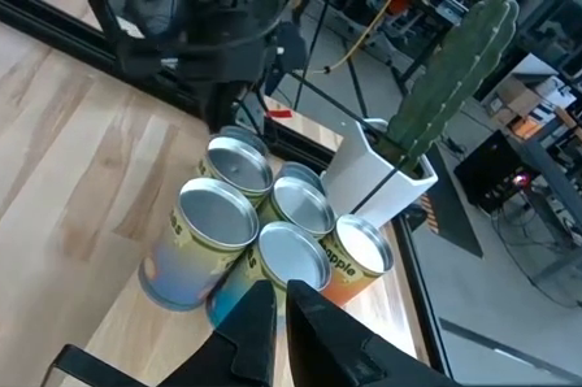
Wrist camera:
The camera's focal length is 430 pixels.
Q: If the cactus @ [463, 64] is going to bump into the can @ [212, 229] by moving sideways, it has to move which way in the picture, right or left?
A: Left
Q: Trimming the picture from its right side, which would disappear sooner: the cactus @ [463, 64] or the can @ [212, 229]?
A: The cactus
